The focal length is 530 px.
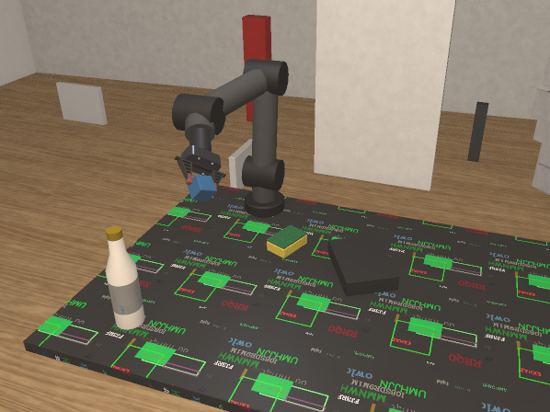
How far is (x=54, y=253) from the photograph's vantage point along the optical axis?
2490 millimetres

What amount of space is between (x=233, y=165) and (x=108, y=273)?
1806mm

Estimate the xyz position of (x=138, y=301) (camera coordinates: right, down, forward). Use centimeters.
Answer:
(-28.6, 19.9, 114.1)

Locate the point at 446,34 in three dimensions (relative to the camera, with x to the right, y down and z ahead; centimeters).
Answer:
(83.8, -83.9, 249.9)

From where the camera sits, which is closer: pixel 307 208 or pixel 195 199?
pixel 195 199

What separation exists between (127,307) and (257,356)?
0.291 m

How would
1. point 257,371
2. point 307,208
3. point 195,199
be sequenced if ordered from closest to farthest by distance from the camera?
point 257,371
point 195,199
point 307,208

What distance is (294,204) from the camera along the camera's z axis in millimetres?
1603

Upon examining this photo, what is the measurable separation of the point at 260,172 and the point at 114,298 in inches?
21.56

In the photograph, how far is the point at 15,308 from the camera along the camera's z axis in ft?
7.106

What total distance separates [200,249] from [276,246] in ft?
0.664

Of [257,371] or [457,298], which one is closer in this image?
[257,371]

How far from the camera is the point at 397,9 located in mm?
2531

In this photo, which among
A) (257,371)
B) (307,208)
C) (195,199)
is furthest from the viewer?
(307,208)

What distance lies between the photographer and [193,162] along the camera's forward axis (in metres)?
1.181

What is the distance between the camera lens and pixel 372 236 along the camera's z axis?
1.367 m

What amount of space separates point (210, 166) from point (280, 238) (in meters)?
0.298

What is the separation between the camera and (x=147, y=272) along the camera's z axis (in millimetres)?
1327

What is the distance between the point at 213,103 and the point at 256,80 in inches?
6.83

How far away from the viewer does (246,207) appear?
155.3 centimetres

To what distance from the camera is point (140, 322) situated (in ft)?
3.819

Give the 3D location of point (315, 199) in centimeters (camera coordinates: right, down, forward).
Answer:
(22.4, -3.8, 287.9)
